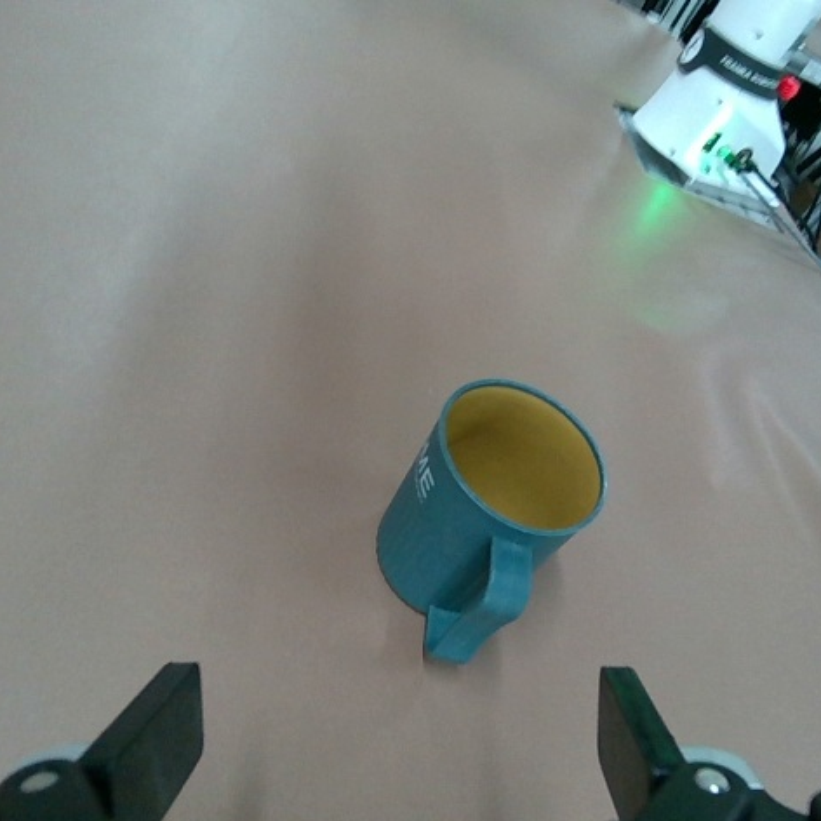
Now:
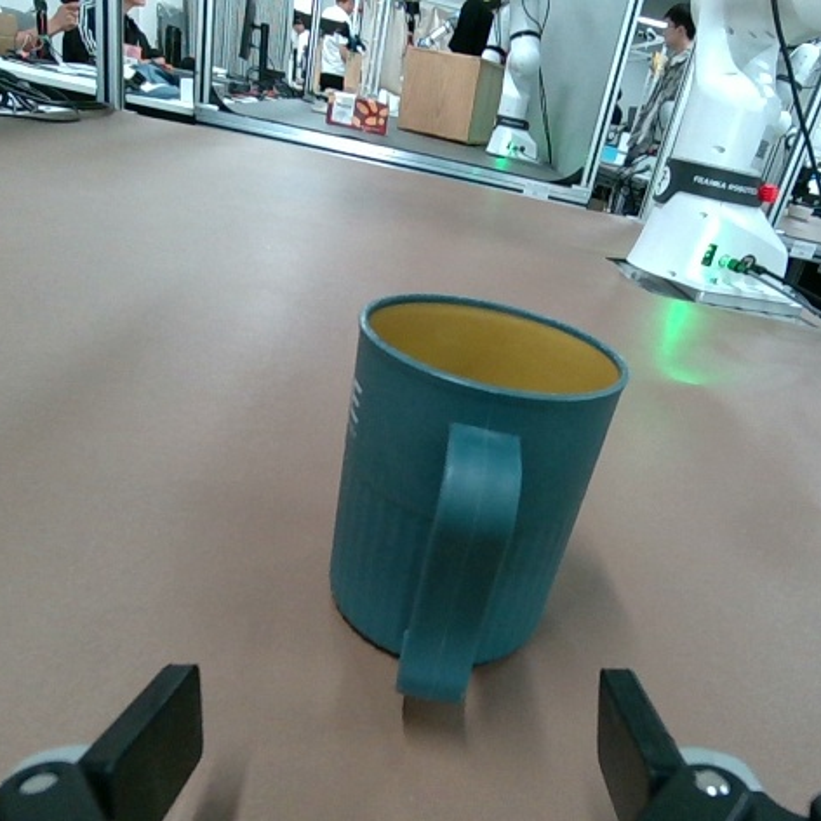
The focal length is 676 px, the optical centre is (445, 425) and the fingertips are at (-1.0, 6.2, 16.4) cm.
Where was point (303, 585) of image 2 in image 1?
[357, 546]
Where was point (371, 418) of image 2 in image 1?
[438, 505]
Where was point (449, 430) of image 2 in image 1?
[491, 542]
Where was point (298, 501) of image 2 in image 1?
[351, 457]
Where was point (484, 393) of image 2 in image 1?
[519, 527]
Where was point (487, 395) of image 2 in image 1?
[521, 528]
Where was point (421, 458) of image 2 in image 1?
[468, 545]
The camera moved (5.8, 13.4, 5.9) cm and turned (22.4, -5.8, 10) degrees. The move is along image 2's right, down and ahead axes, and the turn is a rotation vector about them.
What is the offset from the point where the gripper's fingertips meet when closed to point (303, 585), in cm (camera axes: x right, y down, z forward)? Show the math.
Match in image 1: (357, 546)
Lens distortion: small
Corrected for the turn = (357, 546) rotated by (-22.4, 5.8, -10) degrees = (469, 864)
Parallax in y = 864 - 585 = 279 px
Pixels from centre = 864 - 425 = 439 px
Depth = (focal length * move down - pixels from centre * move ahead) / parallax = (676 * 13.4 - 439 * 5.9) / 279 = (9058.4 - 2590.1) / 279 = 6468.3 / 279 = 23.2 cm
Right of the camera = (x - centre x) * depth / focal length = (303 - 445) * 23.2 / 676 = -4.9 cm
Down from the camera = (y - centre y) * depth / focal length = (585 - 425) * 23.2 / 676 = 5.5 cm
Offset = (right, down, depth) - fingertips = (-4.9, 5.5, 23.2) - (-1.0, 6.2, 16.4) = (-3.9, -0.7, 6.8) cm
Is that point where the fingertips would close? no
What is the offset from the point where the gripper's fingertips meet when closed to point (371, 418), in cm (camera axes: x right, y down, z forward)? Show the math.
Match in image 1: (438, 505)
Lens distortion: small
Corrected for the turn = (438, 505) rotated by (-22.4, 5.8, -10) degrees = (553, 796)
Parallax in y = 796 - 418 = 378 px
Pixels from centre = 796 - 425 = 371 px
Depth = (focal length * move down - pixels from centre * move ahead) / parallax = (676 * 13.4 - 371 * 5.9) / 378 = (9058.4 - 2188.9) / 378 = 6869.5 / 378 = 18.2 cm
Right of the camera = (x - centre x) * depth / focal length = (371 - 445) * 18.2 / 676 = -2.0 cm
Down from the camera = (y - centre y) * depth / focal length = (418 - 425) * 18.2 / 676 = -0.2 cm
Offset = (right, down, depth) - fingertips = (-2.0, -0.2, 18.2) - (-1.0, 6.2, 16.4) = (-1.0, -6.4, 1.8) cm
Is that point where the fingertips would close? no
